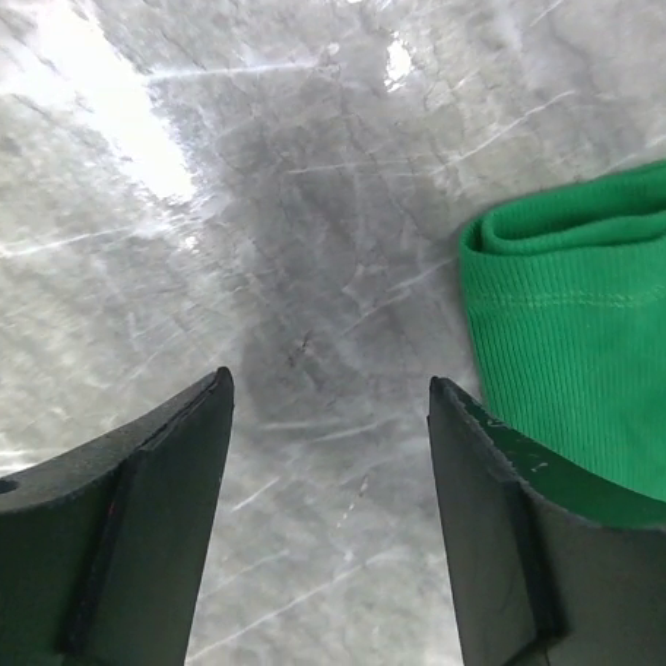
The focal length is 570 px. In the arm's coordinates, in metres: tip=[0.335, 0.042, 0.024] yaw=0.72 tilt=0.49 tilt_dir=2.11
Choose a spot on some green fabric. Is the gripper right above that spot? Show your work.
Green fabric: at (643, 301)
Spot straight below the gripper: (326, 359)
Error right in the image ≈ 0.088 m
Error up in the image ≈ 0.019 m
Image right, in the arm's axes = (cos(yaw), sin(yaw)) = (cos(0.72), sin(0.72)) = (0.752, 0.659)
Image up, in the arm's axes = (-sin(yaw), cos(yaw)) = (-0.659, 0.752)
Move = error right * image right + error up * image up = 0.088 * (0.752, 0.659) + 0.019 * (-0.659, 0.752) = (0.054, 0.072) m
Goal = tip + move = (0.335, 0.042) + (0.054, 0.072) = (0.389, 0.114) m
Length of the move = sqrt(0.054^2 + 0.072^2) = 0.090 m
Lined up (within 0.02 m)? 0.090 >= 0.02, so no
